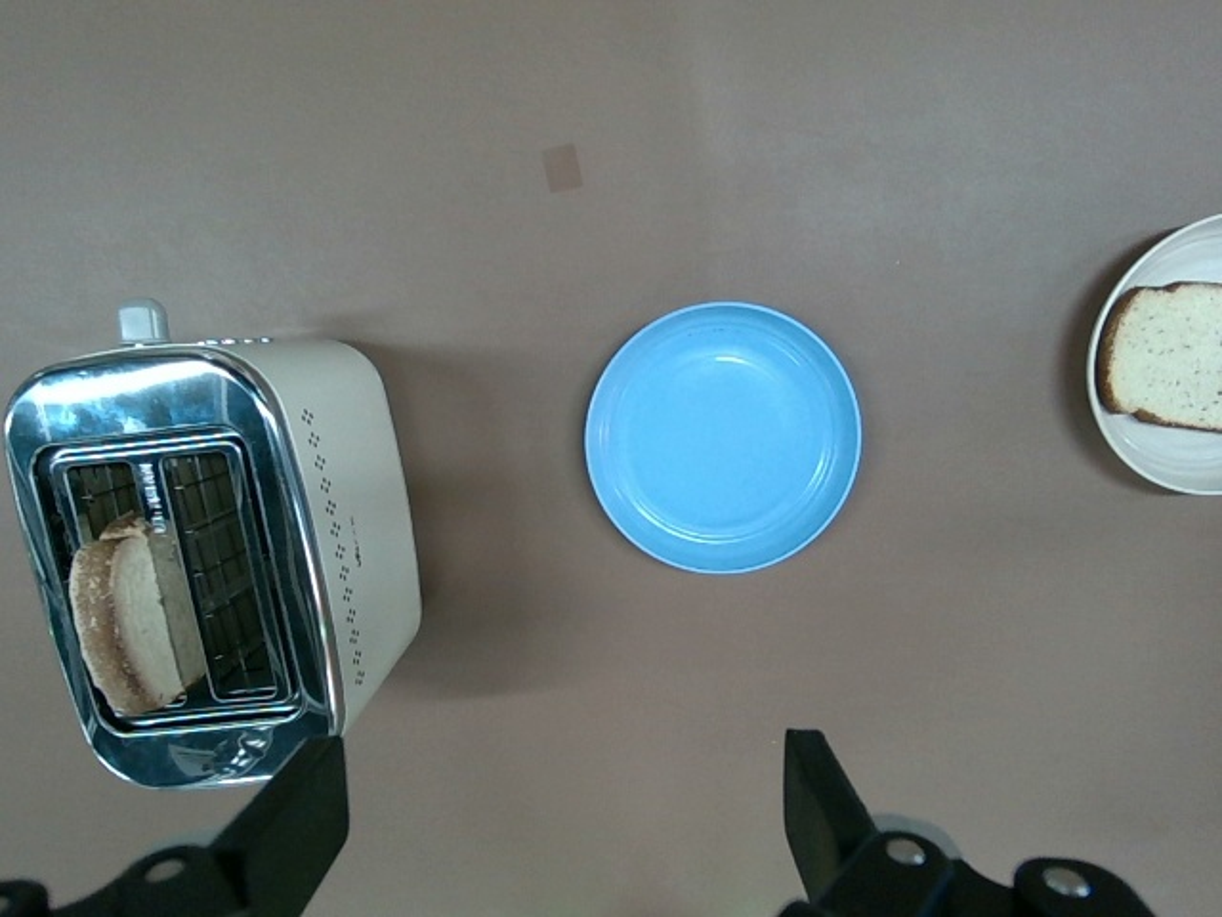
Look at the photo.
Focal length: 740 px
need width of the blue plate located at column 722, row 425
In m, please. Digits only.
0.199
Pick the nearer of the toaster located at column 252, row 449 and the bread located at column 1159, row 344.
toaster
